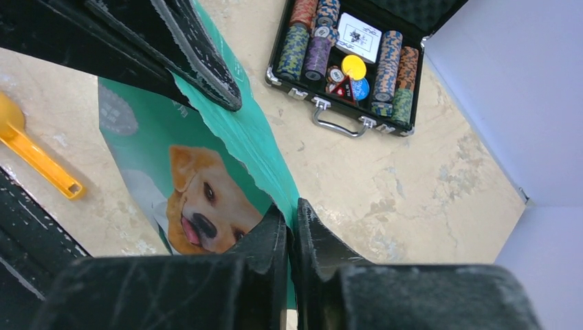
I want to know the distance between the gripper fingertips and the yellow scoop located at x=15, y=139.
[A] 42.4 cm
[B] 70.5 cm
A
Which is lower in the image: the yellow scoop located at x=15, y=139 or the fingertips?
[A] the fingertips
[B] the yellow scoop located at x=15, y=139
A
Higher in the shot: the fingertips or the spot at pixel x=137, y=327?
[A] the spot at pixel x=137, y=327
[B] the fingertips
B
